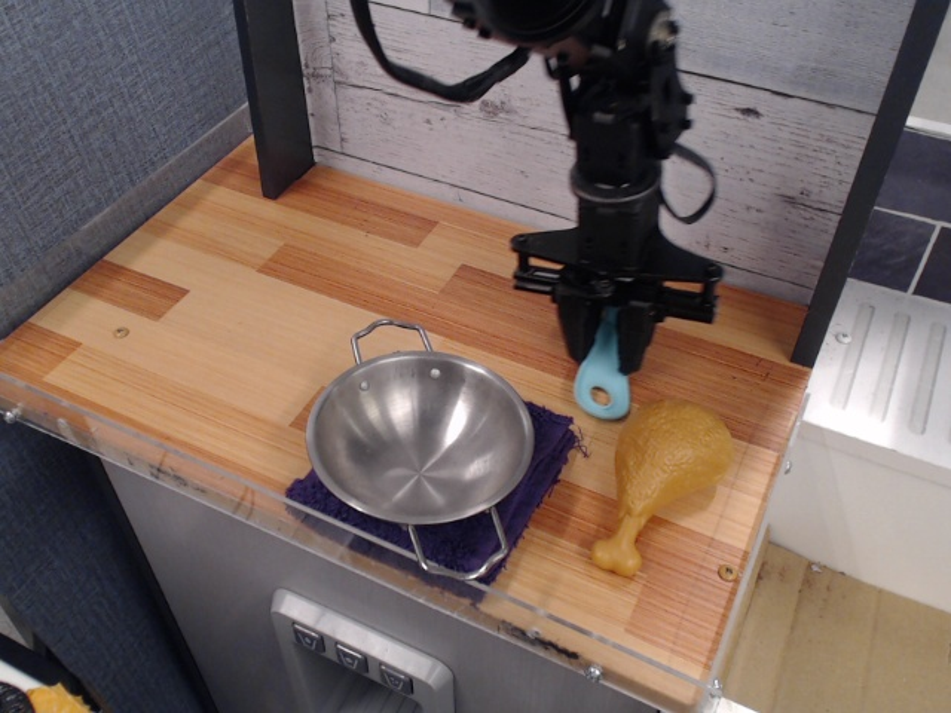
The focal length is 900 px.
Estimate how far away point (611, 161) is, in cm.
38.0
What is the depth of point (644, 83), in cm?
38.4
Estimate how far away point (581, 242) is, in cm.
41.7
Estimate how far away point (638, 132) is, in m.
0.365
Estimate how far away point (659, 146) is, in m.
0.370
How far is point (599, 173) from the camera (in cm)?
38.7
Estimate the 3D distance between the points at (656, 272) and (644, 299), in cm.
1.6
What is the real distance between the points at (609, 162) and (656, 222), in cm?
6.8
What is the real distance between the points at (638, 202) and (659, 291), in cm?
5.8
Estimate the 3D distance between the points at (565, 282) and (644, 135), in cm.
9.1
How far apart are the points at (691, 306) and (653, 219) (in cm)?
4.5
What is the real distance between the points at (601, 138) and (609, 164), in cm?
1.2
